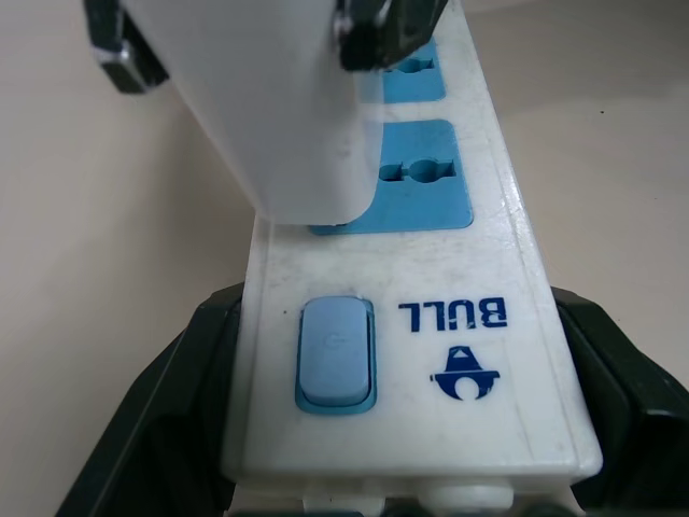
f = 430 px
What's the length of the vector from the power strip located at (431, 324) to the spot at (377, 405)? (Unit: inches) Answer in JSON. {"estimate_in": 0.6}
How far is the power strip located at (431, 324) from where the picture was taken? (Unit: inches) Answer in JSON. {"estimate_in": 2.8}
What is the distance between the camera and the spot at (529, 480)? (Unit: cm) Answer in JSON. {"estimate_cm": 6.3}
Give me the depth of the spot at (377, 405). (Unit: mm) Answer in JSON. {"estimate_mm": 66}
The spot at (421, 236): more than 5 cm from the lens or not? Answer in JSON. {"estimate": true}
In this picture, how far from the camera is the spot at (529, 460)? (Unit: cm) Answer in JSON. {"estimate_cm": 6.1}
